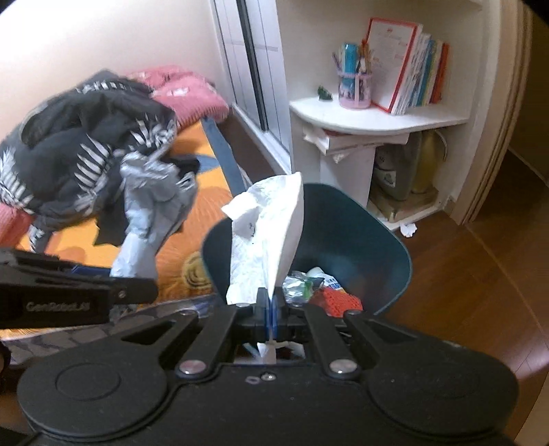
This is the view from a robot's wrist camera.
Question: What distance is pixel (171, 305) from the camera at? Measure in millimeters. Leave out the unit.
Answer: 435

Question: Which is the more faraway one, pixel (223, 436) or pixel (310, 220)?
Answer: pixel (310, 220)

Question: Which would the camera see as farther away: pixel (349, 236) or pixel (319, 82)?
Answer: pixel (319, 82)

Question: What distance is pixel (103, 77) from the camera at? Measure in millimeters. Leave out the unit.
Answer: 826

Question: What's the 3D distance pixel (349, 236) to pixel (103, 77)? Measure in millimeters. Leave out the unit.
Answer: 1216

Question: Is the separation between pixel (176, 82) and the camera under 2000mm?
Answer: Yes.

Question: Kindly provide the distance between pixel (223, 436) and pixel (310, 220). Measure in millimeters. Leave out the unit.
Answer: 404

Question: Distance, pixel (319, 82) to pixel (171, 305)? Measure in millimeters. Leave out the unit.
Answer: 701

